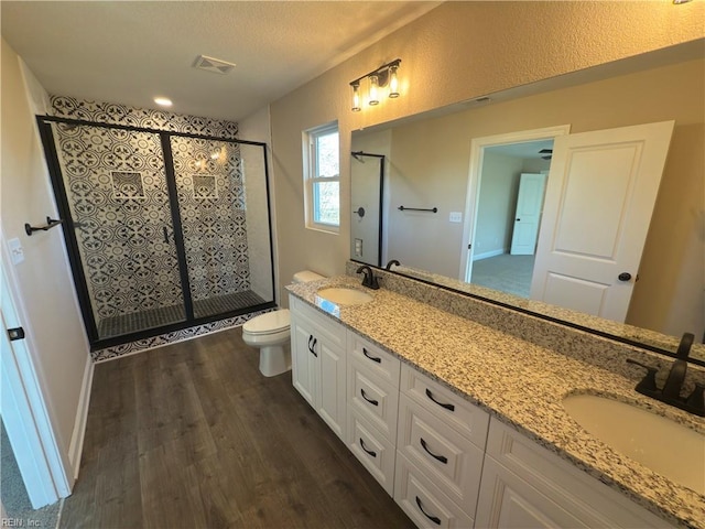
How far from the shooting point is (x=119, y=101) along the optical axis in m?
2.90

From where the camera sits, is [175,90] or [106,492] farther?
[175,90]

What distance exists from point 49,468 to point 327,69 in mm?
2861

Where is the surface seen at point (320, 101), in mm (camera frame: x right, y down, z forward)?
(-259, -1294, 2312)

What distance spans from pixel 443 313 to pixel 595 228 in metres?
0.76

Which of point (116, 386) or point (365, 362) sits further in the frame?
point (116, 386)

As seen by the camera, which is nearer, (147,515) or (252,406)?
(147,515)

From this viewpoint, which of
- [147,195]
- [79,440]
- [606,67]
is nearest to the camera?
[606,67]

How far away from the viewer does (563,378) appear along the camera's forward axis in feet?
3.32

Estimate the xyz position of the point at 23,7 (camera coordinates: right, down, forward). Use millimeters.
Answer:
(-1603, -1254, 1416)

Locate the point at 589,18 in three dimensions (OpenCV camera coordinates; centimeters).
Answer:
(83, -86, 101)

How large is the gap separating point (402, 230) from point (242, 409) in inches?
65.4

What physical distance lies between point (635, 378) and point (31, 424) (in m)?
2.48

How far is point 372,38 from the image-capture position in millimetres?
1761

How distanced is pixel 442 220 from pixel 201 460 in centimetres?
194

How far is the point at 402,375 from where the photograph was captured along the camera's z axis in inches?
47.4

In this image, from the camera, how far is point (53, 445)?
4.57ft

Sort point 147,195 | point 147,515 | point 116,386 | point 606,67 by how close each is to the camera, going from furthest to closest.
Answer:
point 147,195, point 116,386, point 147,515, point 606,67

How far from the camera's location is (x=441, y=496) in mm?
1116

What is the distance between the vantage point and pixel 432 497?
1154 millimetres

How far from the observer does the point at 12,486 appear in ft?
4.93

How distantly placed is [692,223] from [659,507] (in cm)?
81

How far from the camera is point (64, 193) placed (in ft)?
7.93
